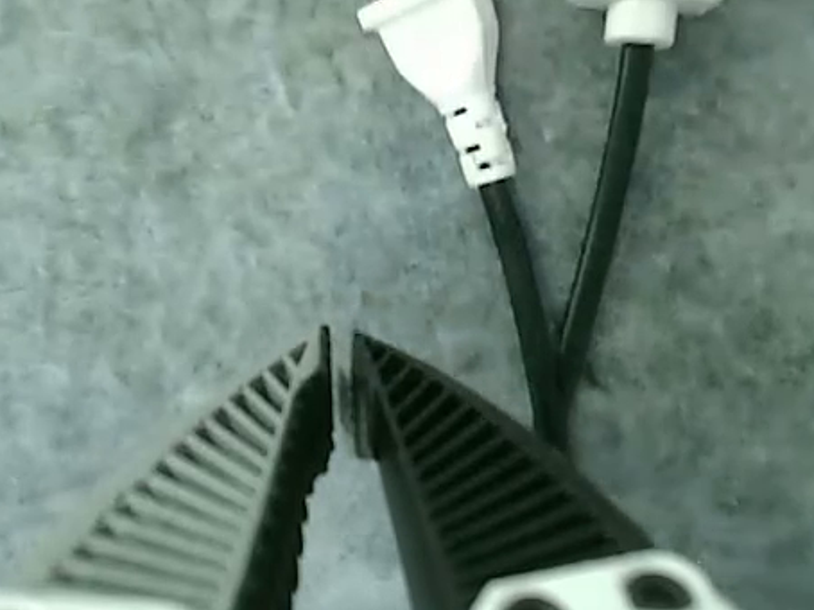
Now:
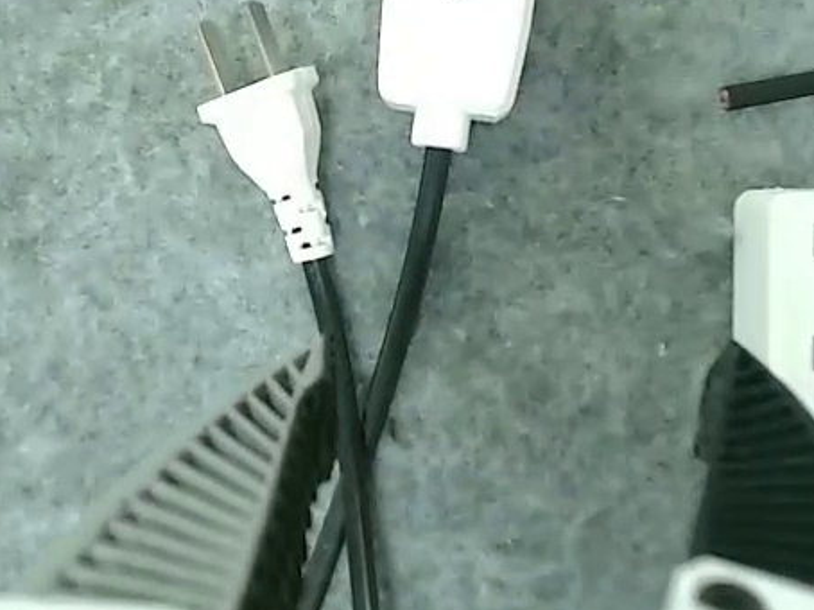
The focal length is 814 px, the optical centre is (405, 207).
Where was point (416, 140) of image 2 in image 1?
[611, 37]
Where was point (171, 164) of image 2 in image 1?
[326, 81]
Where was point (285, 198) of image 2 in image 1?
[459, 111]
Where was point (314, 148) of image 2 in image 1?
[492, 49]
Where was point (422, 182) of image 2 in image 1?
[619, 85]
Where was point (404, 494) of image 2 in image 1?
[605, 446]
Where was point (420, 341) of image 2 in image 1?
[618, 272]
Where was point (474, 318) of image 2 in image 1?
[679, 244]
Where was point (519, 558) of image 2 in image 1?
[746, 520]
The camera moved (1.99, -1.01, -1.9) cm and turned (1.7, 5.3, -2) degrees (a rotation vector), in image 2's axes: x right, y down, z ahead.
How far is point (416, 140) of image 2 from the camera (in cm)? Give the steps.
Match in image 1: (611, 37)
Lens distortion: small
Corrected for the turn = (611, 37) rotated by (-1.7, -5.3, 2) degrees = (537, 71)
Shift in x = 537 - 416 = 121 px
Pixels from centre = 537 - 405 = 132 px
Depth = (focal length · move right - pixels from centre · move ahead) / shift = (814 · 1.99 - 132 · (-1.9)) / 121 = (1619.86 - (-250.8)) / 121 = 1870.66 / 121 = 15.5 cm
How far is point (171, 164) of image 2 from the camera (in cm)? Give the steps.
Match in image 1: (326, 81)
Lens distortion: small
Corrected for the turn = (326, 81) rotated by (-1.7, -5.3, 2) degrees = (254, 100)
Shift in x = 254 - 171 = 83 px
Pixels from centre = 254 - 405 = -151 px
Depth = (focal length · move right - pixels from centre · move ahead) / shift = (814 · 1.99 - (-151) · (-1.9)) / 83 = (1619.86 - 286.9) / 83 = 1332.96 / 83 = 16.1 cm
